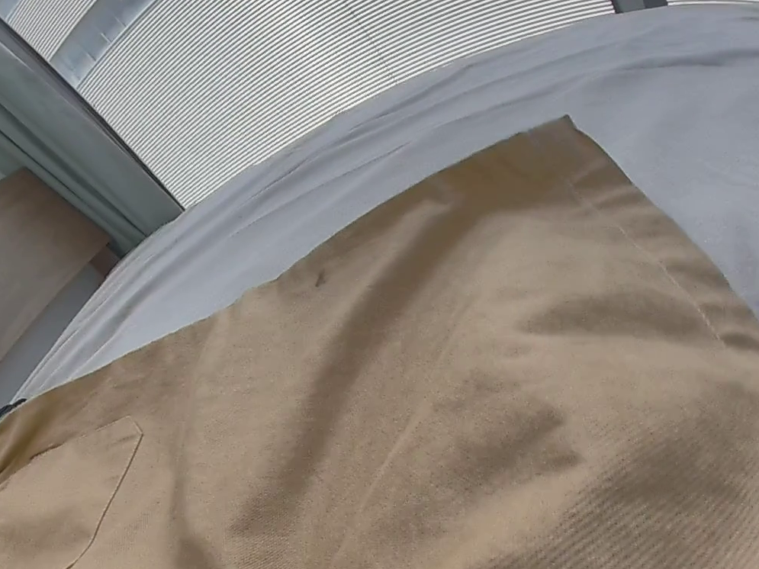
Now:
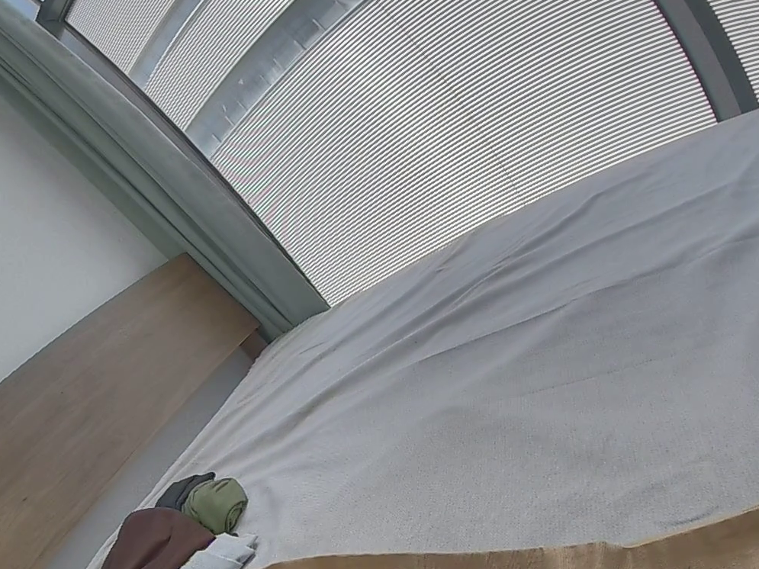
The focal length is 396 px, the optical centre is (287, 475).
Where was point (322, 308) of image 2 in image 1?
[177, 214]
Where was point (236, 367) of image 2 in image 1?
[83, 288]
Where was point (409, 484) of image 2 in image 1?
hidden
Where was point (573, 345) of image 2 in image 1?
[405, 176]
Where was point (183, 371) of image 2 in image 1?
[22, 296]
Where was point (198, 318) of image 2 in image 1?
[38, 236]
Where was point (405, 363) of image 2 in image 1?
[223, 239]
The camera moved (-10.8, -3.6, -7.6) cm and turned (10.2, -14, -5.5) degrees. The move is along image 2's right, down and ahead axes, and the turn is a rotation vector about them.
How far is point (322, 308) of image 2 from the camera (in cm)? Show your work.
Same point in image 1: (177, 214)
Lens distortion: too large to triangulate
Depth by eye ≈ 129.7 cm
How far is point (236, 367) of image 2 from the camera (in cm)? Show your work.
Same point in image 1: (83, 288)
Lens distortion: too large to triangulate
Depth by eye ≈ 134.6 cm
